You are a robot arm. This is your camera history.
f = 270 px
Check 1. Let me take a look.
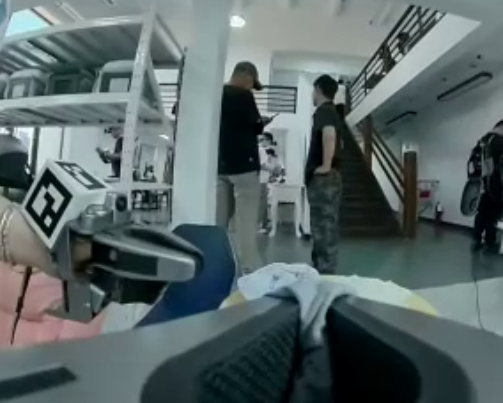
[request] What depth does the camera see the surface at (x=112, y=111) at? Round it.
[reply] Approx. 1.5 m.
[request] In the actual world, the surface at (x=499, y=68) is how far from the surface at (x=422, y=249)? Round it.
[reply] Approx. 2.9 m.
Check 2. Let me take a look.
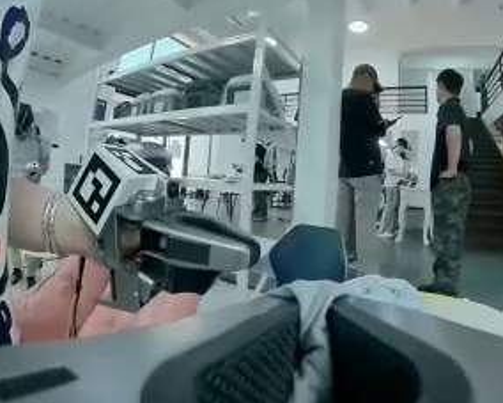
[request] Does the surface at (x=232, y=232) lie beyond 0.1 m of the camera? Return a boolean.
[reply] True
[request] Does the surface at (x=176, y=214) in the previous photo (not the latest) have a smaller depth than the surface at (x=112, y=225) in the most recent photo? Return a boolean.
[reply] False
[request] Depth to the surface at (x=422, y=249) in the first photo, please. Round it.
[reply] Approx. 2.8 m.
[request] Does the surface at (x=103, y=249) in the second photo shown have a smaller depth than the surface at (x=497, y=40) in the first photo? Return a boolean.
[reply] True
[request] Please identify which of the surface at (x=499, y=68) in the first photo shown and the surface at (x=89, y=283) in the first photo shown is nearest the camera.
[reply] The surface at (x=89, y=283) in the first photo shown.
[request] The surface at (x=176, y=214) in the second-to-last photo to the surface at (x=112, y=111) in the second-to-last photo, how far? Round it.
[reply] Approx. 0.7 m.
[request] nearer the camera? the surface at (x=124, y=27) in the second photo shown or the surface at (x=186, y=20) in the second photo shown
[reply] The surface at (x=186, y=20) in the second photo shown.
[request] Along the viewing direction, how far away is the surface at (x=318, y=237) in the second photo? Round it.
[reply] Approx. 1.4 m.
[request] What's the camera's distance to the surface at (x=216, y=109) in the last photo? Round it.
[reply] Approx. 1.5 m.
